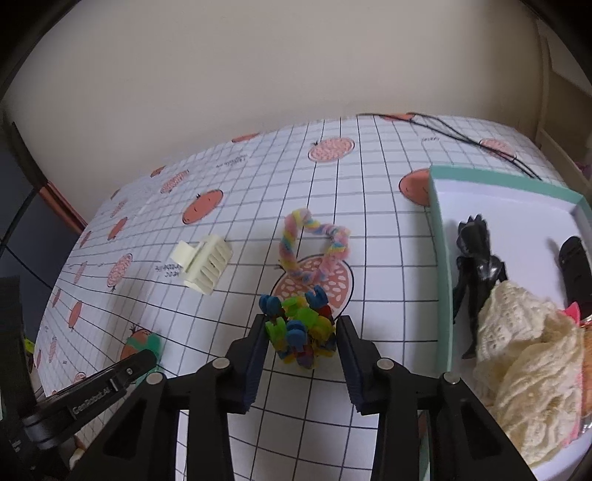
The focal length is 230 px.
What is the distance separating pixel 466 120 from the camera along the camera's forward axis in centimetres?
26.2

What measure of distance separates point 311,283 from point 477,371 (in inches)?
5.19

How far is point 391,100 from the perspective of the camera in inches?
12.82

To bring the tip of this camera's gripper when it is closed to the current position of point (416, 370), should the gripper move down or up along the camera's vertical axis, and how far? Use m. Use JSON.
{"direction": "down", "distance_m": 0.033}

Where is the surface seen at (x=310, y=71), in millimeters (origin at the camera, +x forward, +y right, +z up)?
(313, 19, 349)

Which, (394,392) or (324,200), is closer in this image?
(394,392)

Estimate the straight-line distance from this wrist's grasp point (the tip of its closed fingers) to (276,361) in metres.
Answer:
0.044

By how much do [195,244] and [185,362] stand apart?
0.139 meters

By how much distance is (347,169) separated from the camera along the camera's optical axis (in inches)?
9.83

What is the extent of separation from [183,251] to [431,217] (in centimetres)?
23.8

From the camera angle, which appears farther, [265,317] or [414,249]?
[414,249]

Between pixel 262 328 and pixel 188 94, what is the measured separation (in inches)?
21.18

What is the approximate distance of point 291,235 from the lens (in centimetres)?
15.5

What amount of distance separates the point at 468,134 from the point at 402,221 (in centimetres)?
24.1

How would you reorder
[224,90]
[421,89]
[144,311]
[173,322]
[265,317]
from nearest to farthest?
[265,317] → [173,322] → [144,311] → [421,89] → [224,90]

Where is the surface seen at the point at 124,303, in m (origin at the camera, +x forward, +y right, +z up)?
(0.236, -0.237, -0.058)

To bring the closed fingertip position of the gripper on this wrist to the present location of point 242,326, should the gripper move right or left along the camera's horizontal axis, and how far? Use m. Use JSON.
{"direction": "left", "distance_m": 0.047}

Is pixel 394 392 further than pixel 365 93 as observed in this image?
No

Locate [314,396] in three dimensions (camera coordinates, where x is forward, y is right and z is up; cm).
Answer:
(12.8, 0.9, -8.8)

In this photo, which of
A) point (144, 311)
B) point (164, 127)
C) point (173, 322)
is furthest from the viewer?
point (164, 127)

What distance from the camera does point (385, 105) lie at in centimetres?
33.8

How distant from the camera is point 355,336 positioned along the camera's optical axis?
9.6 centimetres

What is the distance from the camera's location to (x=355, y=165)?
25.0cm

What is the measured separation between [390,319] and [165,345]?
200 mm

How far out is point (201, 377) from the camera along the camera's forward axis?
0.068 m

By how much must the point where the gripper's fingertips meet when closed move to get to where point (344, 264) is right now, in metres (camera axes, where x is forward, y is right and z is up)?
(0.050, 0.034, 0.034)

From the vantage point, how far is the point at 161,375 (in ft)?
0.215
